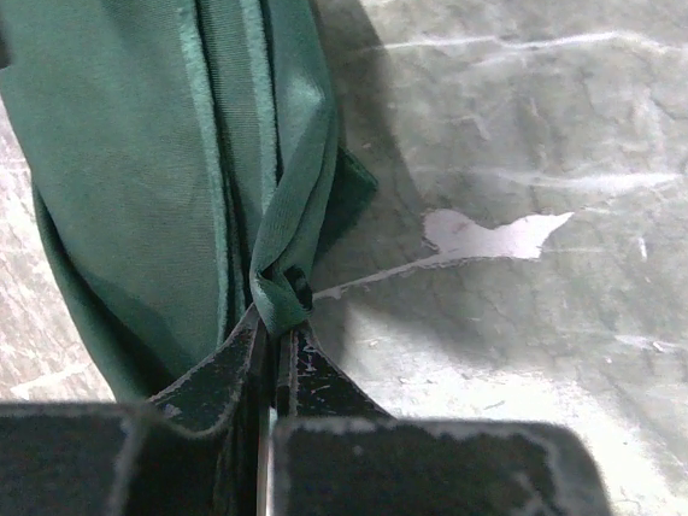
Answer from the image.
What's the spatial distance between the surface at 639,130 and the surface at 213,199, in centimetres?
11.4 cm.
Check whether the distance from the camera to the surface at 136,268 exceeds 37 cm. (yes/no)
No.
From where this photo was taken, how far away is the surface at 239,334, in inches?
4.5 in.
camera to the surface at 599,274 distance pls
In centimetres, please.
12.0 cm.
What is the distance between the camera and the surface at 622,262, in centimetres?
11.7 cm.
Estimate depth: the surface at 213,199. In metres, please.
0.162 m.
